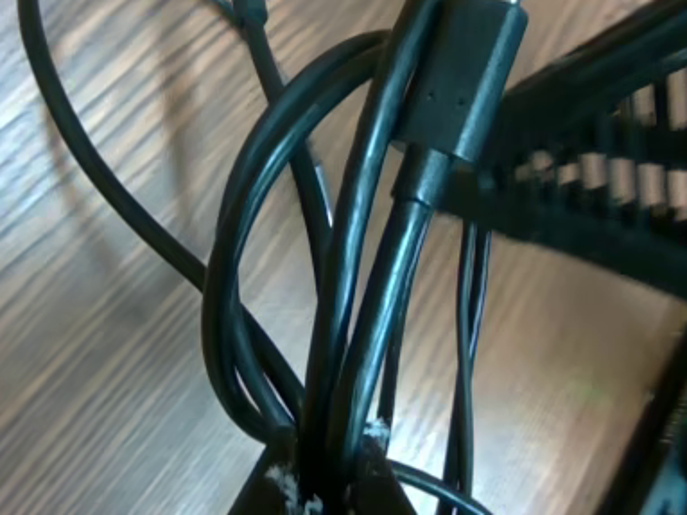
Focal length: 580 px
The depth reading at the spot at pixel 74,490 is 9 inches.
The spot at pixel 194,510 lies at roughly 9 inches from the camera.
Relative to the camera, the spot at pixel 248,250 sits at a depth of 10 inches.
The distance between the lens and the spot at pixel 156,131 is 9 inches.
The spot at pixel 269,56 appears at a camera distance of 10 inches.
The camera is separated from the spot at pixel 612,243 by 5 inches.
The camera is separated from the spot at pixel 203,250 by 9 inches.
